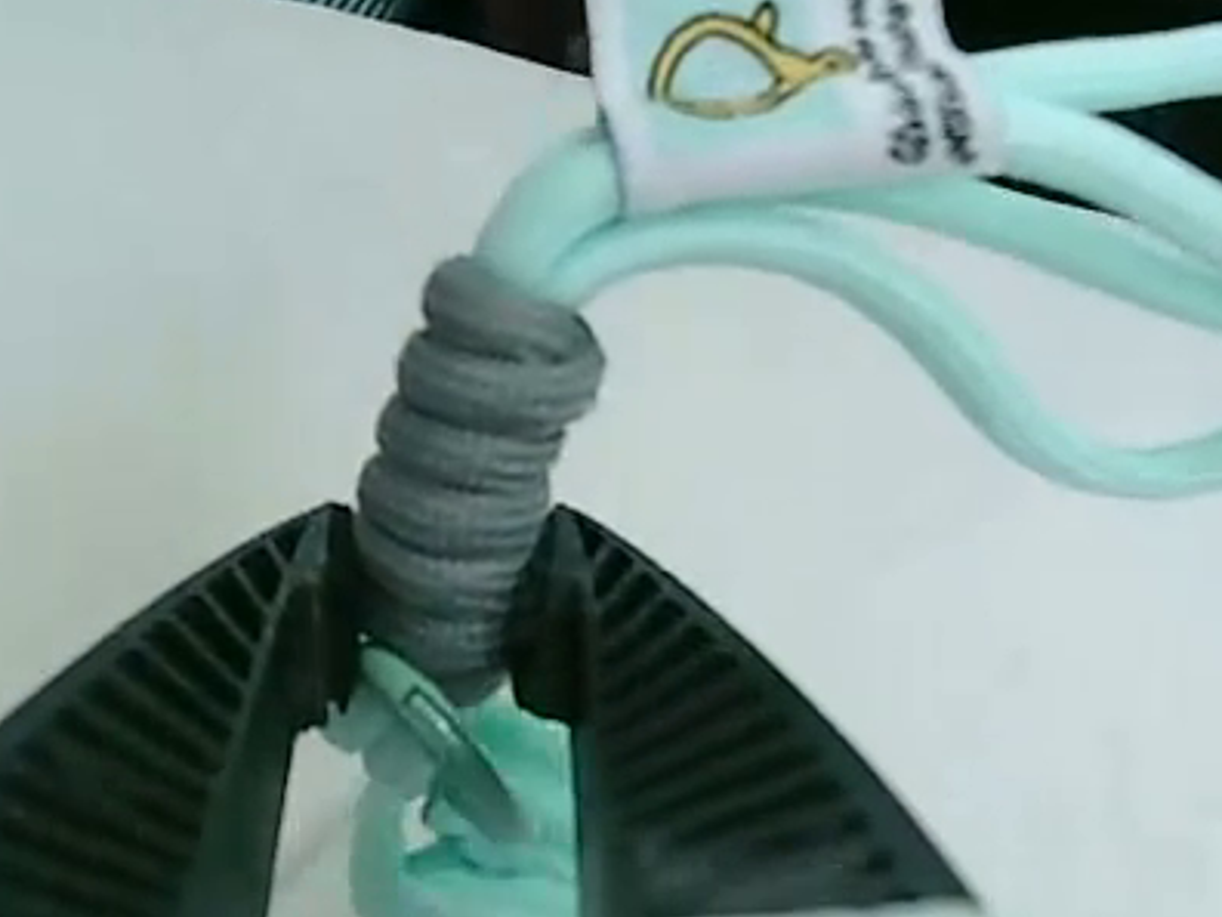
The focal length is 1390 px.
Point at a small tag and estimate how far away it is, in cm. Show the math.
Position in the image: (773, 54)
Opposite edges: (594, 50), (938, 10)
Apparent span = √((938 - 594)² + (50 - 10)²) = 346 px
Physical span ≈ 2.8 cm
Depth = focal length · physical span / apparent span = 1390 · 2.8 / 346 = 11.2 cm
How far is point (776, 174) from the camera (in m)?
0.113
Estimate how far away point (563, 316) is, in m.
0.123
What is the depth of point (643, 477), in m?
0.411
